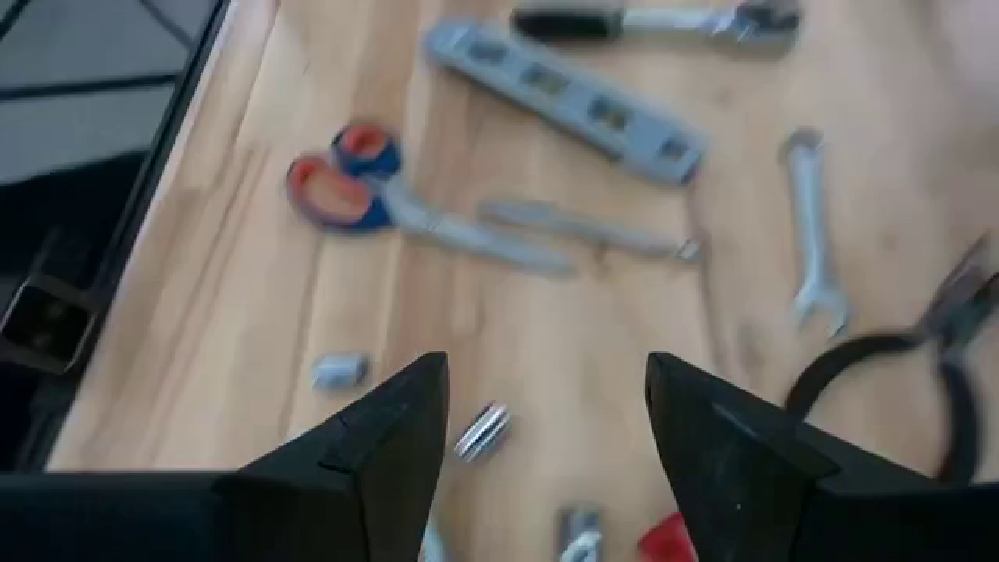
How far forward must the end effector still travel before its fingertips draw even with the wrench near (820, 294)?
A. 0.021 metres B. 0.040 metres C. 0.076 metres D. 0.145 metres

D. 0.145 metres

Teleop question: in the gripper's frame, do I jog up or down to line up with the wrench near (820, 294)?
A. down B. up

A. down

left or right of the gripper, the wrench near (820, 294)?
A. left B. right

B. right

